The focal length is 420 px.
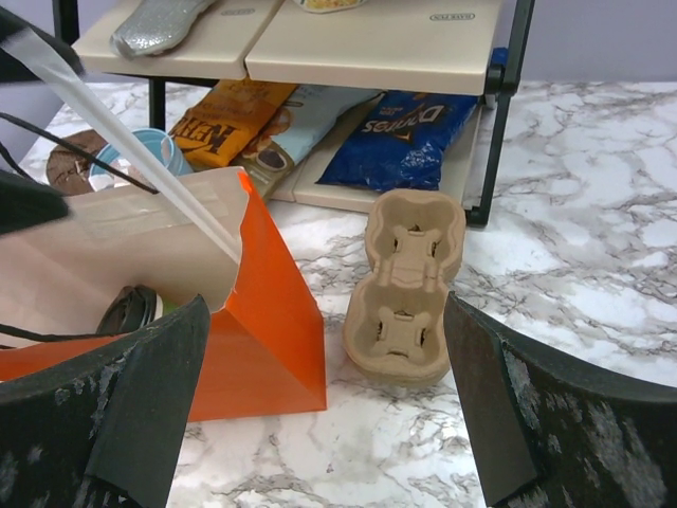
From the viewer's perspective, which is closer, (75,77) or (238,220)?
(75,77)

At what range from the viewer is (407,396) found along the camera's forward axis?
44.7 cm

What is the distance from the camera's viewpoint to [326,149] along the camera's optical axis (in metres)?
0.604

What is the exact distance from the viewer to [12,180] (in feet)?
0.406

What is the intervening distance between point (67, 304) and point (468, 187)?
480mm

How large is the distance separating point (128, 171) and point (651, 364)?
0.564 meters

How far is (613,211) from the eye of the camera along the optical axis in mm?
515

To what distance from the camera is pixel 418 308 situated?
0.441m

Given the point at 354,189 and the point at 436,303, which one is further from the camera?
the point at 354,189

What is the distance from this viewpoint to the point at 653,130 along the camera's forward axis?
567mm

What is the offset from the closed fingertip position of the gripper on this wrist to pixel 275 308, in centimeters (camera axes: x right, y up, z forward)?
(-4.2, -1.9, 15.7)

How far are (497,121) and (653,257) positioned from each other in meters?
0.240

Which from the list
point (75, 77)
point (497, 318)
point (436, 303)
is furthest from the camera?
point (497, 318)

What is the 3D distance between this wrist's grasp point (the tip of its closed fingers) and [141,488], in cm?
7.5

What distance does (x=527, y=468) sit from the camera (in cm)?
8.5

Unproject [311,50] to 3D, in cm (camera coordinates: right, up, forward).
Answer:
(-2.9, 19.8, 39.7)

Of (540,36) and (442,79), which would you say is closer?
(442,79)

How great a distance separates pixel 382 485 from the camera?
1.343ft

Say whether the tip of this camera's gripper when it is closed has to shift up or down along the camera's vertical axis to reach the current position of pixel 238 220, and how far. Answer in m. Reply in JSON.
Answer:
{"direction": "up", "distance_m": 0.048}

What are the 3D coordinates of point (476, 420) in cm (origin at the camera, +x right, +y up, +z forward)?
(3.8, -4.6, 11.6)

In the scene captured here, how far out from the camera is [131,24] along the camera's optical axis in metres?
0.445

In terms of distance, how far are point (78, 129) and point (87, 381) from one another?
87.7cm

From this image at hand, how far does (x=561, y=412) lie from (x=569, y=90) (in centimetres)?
69.8

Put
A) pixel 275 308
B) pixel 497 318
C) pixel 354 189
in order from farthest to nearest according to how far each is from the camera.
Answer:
pixel 354 189
pixel 497 318
pixel 275 308

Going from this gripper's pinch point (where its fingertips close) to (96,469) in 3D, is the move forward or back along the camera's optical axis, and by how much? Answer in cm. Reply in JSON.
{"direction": "back", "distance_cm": 6.7}

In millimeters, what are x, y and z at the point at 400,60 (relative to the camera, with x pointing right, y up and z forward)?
(53, 174, 368)

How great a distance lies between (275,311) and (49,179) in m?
0.443
